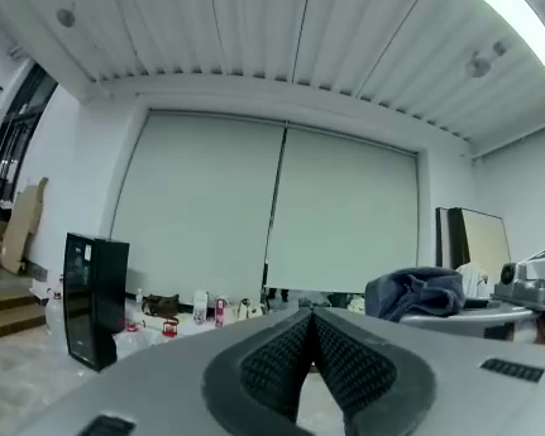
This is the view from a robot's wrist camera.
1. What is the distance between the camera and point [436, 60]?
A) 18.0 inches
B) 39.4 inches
B)
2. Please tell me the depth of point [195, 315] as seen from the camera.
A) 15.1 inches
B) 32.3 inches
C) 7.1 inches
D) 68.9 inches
D)
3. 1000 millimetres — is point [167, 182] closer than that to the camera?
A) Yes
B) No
B)
